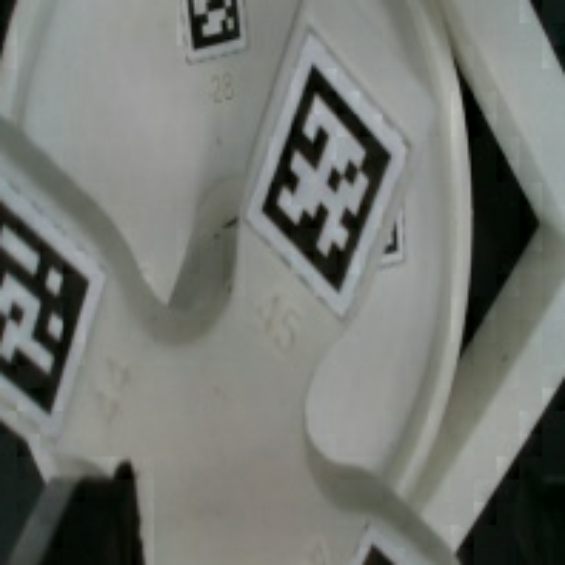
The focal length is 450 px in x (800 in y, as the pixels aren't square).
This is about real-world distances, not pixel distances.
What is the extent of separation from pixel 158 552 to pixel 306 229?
0.176 feet

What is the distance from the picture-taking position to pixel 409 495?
0.213 meters

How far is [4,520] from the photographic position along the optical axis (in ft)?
0.739

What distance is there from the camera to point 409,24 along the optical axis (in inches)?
7.32

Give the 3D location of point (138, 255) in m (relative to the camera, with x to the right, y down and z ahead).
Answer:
(-0.065, -0.007, 0.204)

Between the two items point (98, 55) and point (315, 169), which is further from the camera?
point (98, 55)

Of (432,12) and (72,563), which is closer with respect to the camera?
(72,563)

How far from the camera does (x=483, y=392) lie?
0.200 m

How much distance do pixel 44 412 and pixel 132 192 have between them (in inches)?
4.34

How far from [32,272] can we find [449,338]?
16.9cm

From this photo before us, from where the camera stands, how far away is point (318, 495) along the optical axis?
103 millimetres

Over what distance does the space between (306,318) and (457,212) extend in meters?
0.124

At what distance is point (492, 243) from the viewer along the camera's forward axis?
0.212m

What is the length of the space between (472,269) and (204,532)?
0.522 feet

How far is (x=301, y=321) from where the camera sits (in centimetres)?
9.5

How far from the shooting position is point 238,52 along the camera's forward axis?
191 mm

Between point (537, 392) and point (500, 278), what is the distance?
3.6 cm

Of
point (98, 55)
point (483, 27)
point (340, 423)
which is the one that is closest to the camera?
point (483, 27)

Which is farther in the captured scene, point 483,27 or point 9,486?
point 9,486

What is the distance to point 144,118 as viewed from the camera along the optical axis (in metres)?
0.194

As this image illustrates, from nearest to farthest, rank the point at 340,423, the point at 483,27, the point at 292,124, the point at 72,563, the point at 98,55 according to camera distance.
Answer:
the point at 72,563 → the point at 292,124 → the point at 483,27 → the point at 98,55 → the point at 340,423

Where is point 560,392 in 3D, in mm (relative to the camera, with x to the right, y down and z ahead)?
(141, 31, 226)

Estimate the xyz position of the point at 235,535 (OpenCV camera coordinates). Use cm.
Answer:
(-1.1, 3.2, 10.4)
